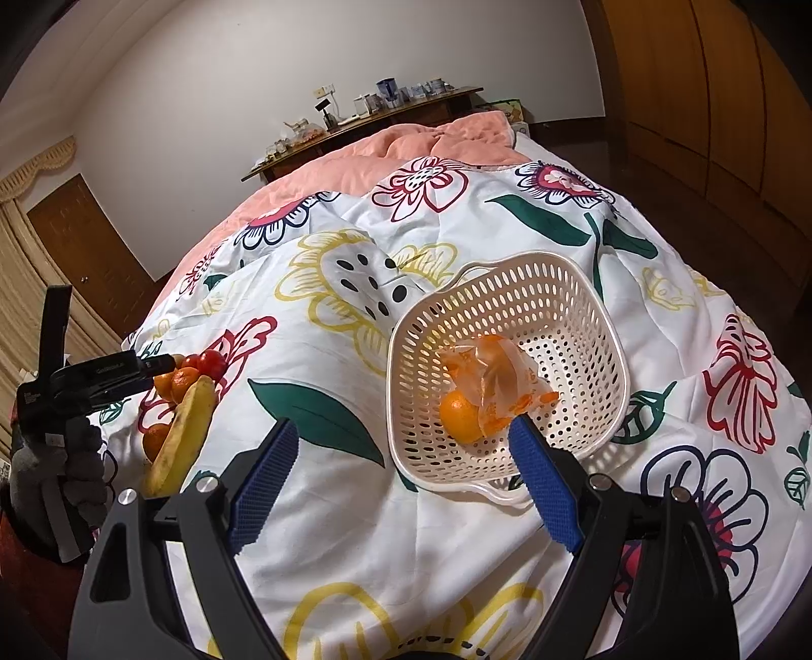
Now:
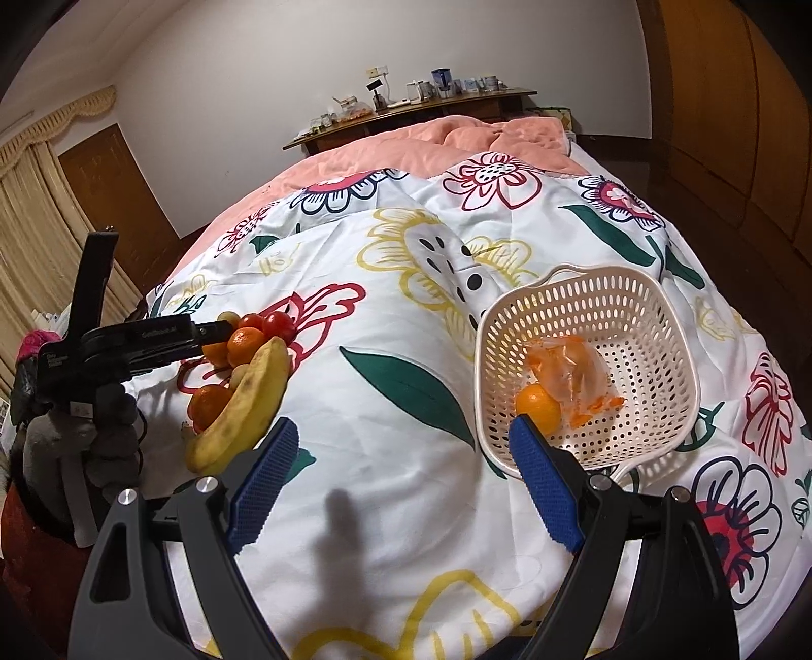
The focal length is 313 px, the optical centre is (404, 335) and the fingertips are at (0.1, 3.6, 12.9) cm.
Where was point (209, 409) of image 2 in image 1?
[155, 445]
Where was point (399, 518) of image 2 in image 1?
[282, 532]
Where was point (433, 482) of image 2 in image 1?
[317, 499]
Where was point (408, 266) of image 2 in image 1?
[319, 291]
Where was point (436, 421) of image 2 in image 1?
[329, 441]
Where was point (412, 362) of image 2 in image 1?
[309, 386]
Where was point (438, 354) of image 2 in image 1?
[340, 374]
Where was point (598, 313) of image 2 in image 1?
[521, 306]
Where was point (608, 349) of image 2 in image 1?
[539, 341]
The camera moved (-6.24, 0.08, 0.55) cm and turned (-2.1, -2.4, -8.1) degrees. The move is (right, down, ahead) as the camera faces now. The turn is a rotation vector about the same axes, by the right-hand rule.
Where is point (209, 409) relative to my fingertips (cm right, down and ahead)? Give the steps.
Match in image 1: (155, 445)
Lens distortion: too large to triangulate
Depth by eye ≈ 18.1 cm
Right of the camera ≈ -13.4 cm
Down from the camera ≈ 5.1 cm
From the fingertips = (right, down, depth) − fingertips = (-13.4, 5.1, 18.1) − (0.1, 3.6, 12.9) = (-13.5, 1.5, 5.2) cm
Between the fingers? no
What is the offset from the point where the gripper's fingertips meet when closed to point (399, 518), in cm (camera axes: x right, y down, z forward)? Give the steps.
Match in image 1: (282, 532)
Lens distortion: too large to triangulate
Depth by eye ≈ 11.8 cm
Right of the camera ≈ -0.2 cm
Down from the camera ≈ 7.9 cm
From the fingertips = (right, down, depth) − fingertips = (-0.2, 7.9, 11.8) − (0.1, 3.6, 12.9) = (-0.3, 4.3, -1.1) cm
Between the fingers? no
